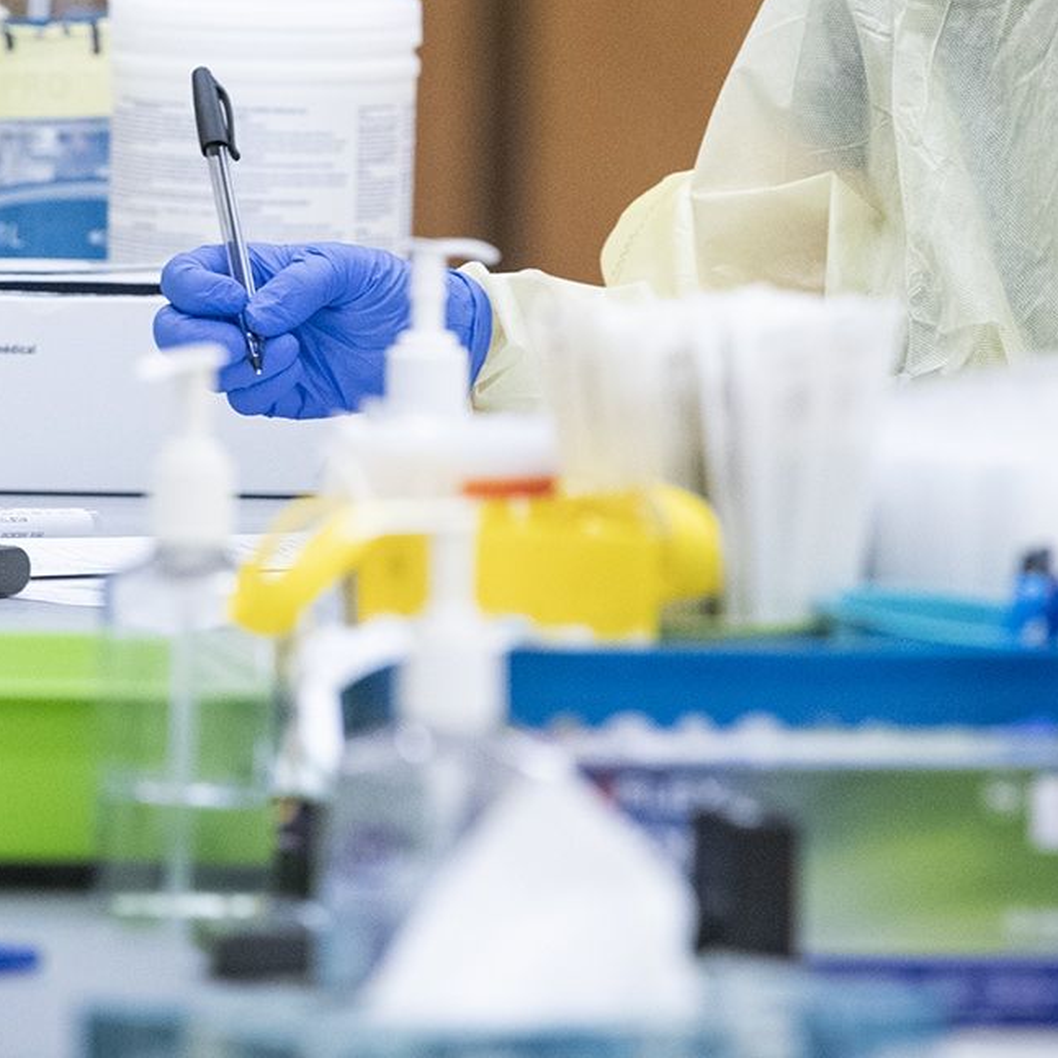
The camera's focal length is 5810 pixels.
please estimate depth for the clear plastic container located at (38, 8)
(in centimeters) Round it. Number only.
278

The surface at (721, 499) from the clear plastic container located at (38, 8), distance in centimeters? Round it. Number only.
103

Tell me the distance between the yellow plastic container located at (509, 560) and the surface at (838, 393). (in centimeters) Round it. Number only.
11

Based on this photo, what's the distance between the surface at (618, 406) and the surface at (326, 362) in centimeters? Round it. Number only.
62

